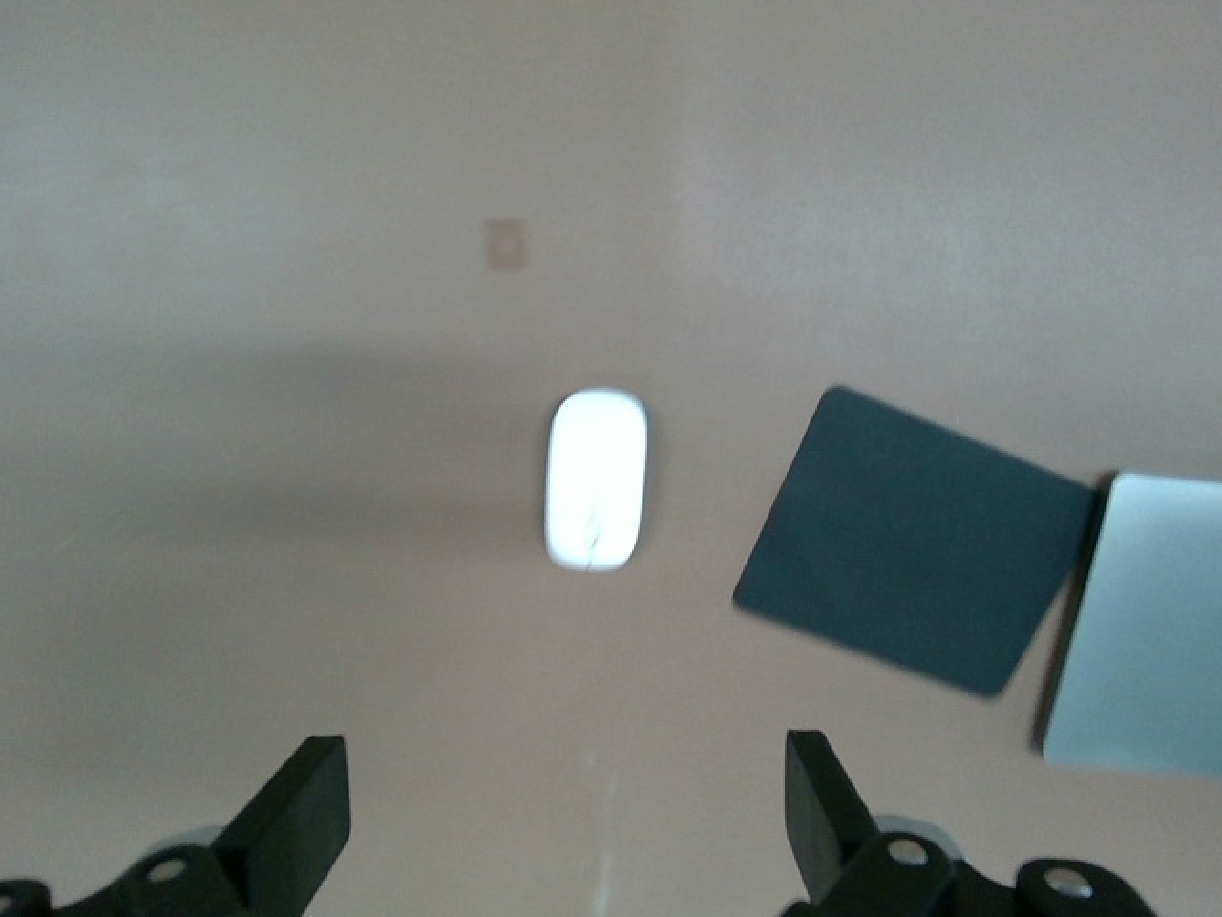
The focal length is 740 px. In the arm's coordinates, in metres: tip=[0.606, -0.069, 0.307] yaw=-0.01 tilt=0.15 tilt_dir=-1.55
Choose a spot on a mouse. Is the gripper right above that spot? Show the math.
Mouse: pixel (600, 428)
Spot straight below the gripper: (596, 449)
Gap right in the picture ≈ 0.003 m
Gap up in the picture ≈ 0.013 m
Picture right, in the arm's axes = (cos(yaw), sin(yaw)) = (cos(-0.01), sin(-0.01)) = (1.000, -0.010)
Picture up, in the arm's axes = (-sin(yaw), cos(yaw)) = (0.010, 1.000)
Move = gap right * picture right + gap up * picture up = 0.003 * (1.000, -0.010) + 0.013 * (0.010, 1.000) = (0.003, 0.013) m
Goal = tip + move = (0.606, -0.069) + (0.003, 0.013) = (0.609, -0.056) m
Length of the move = sqrt(0.003^2 + 0.013^2) = 0.013 m
Lined up (within 0.02 m)? 0.013 < 0.02, so yes
